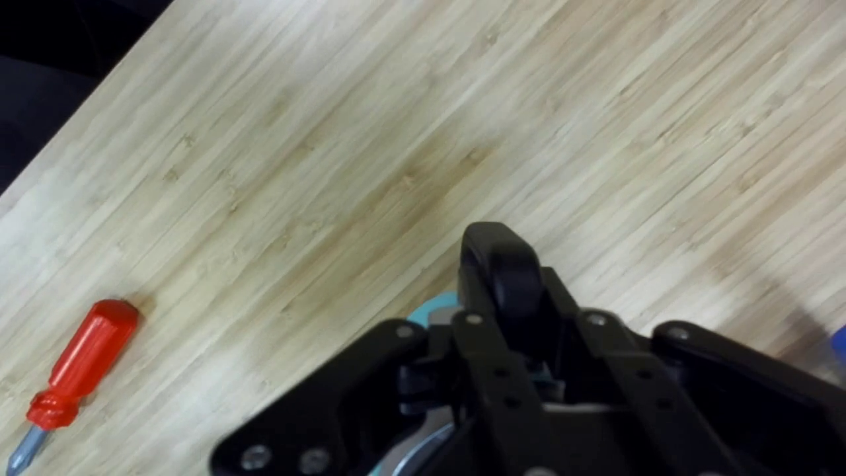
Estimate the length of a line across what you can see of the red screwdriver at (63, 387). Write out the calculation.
Real size ~ 2.0 cm
Edge pixels: (49, 378), (81, 398)
Apparent size = sqrt((81 - 49)**2 + (398 - 378)**2) = 38 px
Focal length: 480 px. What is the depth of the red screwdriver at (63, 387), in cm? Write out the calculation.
Depth = focal length * real size / apparent size = 480 * 2.0 / 38 = 25.3 cm
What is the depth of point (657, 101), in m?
0.26
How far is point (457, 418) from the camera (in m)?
0.11
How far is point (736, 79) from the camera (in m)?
0.25
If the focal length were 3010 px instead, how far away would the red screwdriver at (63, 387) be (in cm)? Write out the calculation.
Depth = focal length * real size / apparent size = 3010 * 2.0 / 38 = 158.4 cm
